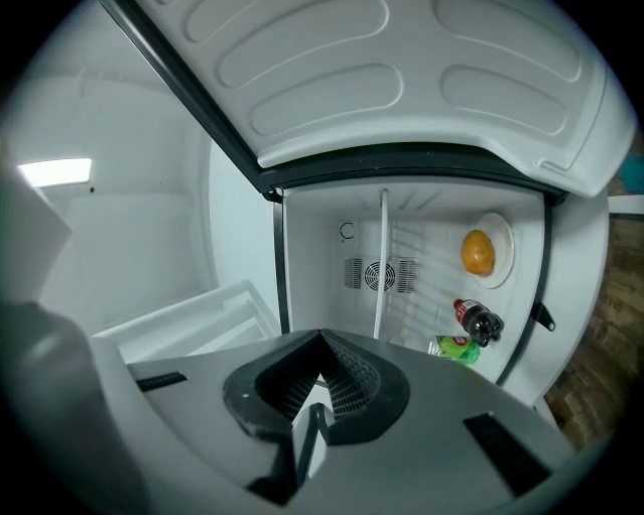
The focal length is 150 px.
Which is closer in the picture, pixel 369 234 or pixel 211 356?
pixel 211 356

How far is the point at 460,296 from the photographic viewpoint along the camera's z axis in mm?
306

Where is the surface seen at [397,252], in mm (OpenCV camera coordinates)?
(194, -13, 367)

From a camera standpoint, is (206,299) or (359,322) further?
(206,299)

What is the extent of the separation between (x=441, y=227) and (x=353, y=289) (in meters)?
0.287

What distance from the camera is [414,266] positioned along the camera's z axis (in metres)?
0.354

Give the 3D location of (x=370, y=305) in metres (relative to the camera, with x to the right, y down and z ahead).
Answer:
(0.138, 0.138, 0.413)

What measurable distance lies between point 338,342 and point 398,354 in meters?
0.035

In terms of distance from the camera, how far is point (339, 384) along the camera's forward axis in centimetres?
8.3

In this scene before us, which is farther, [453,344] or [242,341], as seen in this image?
[242,341]

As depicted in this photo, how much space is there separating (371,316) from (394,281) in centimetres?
12.5

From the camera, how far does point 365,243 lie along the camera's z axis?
39.5cm

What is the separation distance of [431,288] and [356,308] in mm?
216

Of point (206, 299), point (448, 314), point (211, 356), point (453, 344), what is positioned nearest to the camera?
point (211, 356)

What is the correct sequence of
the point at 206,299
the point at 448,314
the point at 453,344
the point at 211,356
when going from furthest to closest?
the point at 206,299, the point at 448,314, the point at 453,344, the point at 211,356

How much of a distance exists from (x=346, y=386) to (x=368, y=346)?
0.031 m

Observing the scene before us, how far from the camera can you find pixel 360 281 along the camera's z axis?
41.4cm

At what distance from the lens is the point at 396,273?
375mm

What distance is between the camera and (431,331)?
1.140 feet

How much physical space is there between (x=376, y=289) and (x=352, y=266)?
93 millimetres

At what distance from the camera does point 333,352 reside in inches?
3.46

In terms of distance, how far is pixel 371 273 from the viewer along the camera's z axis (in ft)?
1.310

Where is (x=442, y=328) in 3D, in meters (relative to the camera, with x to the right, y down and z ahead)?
(0.332, 0.195, 0.332)
